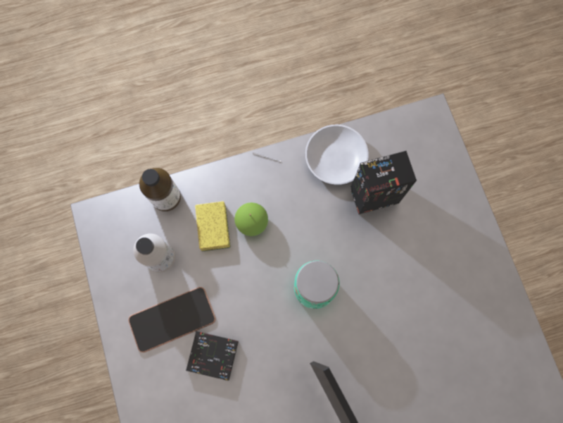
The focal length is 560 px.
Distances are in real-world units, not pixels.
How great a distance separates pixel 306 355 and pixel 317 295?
0.151 metres

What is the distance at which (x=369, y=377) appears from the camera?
1065 mm

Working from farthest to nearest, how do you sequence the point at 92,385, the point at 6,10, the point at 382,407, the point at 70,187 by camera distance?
the point at 6,10
the point at 70,187
the point at 92,385
the point at 382,407

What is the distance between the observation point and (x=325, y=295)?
3.265 ft

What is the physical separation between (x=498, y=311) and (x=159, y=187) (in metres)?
0.697

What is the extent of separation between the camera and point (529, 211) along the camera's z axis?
1759 mm

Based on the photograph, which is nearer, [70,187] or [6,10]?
[70,187]

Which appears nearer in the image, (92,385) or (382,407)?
(382,407)

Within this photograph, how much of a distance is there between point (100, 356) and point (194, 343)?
0.729 metres

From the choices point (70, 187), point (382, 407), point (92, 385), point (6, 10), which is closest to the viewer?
point (382, 407)

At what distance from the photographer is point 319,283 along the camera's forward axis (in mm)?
1000

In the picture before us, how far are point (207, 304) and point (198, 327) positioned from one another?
0.156 ft

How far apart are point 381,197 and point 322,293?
213mm

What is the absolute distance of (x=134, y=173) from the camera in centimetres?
179.8

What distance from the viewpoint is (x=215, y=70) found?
1883mm

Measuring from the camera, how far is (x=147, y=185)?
40.64 inches

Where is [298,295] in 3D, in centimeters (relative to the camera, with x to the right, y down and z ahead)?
(3.1, 15.3, 101.6)

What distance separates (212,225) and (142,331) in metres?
0.244

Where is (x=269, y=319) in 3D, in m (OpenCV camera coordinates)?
(-0.023, 0.211, 1.092)

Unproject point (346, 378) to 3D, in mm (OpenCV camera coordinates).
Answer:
(124, 319, 1065)

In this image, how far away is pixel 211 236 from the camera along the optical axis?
110.4 centimetres

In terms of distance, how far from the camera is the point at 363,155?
1.153 m
